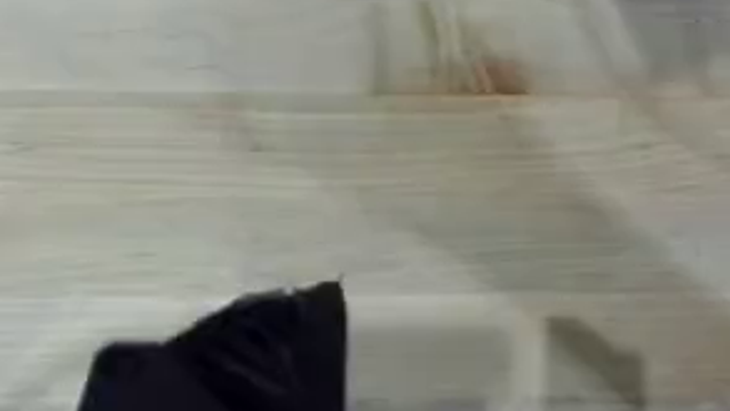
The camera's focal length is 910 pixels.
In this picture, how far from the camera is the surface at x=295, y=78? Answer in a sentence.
The camera sees the surface at x=295, y=78 at a depth of 16.3 in.
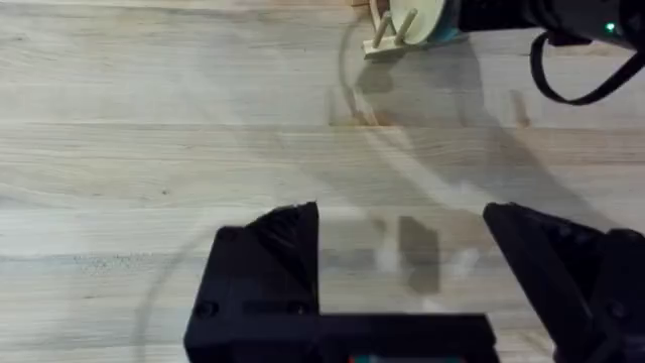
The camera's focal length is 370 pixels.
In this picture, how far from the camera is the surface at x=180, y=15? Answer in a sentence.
The camera sees the surface at x=180, y=15 at a depth of 16.5 in.
